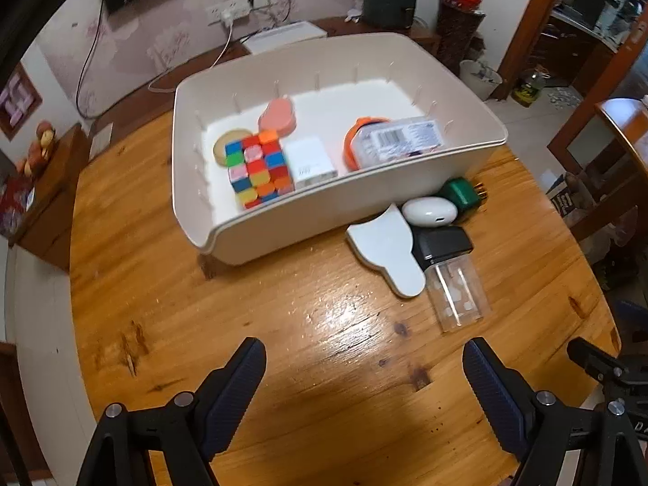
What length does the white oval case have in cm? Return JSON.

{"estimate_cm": 5.4}

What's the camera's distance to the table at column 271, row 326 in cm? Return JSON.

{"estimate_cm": 23.4}

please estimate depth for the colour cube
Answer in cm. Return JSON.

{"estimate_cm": 22.3}

